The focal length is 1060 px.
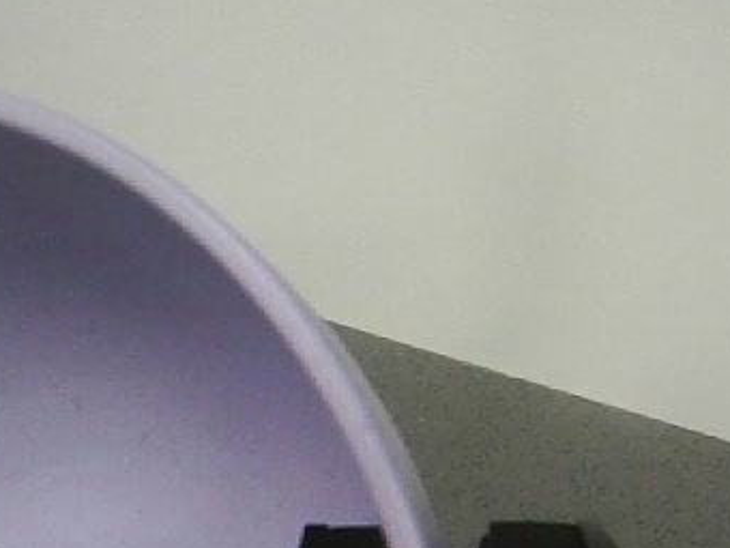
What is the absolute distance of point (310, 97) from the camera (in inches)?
28.82

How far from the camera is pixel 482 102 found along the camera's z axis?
2.220ft

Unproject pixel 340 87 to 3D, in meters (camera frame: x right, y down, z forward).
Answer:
(-0.015, -0.125, 0.719)

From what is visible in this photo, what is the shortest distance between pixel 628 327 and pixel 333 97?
250mm

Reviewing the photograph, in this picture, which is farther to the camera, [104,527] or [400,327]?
[400,327]

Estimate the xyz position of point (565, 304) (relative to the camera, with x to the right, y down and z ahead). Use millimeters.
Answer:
(134, 20, 695)

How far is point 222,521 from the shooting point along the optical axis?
0.145m

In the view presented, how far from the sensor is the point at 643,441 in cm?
66.6

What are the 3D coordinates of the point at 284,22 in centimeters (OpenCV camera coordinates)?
(-5.2, -16.7, 72.3)

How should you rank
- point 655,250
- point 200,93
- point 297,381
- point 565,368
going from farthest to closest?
point 200,93
point 565,368
point 655,250
point 297,381

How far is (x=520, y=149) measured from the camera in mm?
675

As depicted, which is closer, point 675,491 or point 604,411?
point 675,491

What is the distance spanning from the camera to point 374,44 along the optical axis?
69.9 centimetres

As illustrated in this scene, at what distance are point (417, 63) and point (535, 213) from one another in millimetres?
123

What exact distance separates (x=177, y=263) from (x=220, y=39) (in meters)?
0.647

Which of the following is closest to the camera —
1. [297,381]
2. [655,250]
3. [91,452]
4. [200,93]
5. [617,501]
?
[297,381]

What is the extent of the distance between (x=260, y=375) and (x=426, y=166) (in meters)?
0.585

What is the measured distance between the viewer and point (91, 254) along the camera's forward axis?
132mm

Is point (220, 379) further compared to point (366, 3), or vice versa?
point (366, 3)

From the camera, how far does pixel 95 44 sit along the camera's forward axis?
0.797 meters

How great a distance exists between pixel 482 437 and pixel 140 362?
0.530 meters

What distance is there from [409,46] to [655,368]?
10.38 inches

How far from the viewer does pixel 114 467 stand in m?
0.150
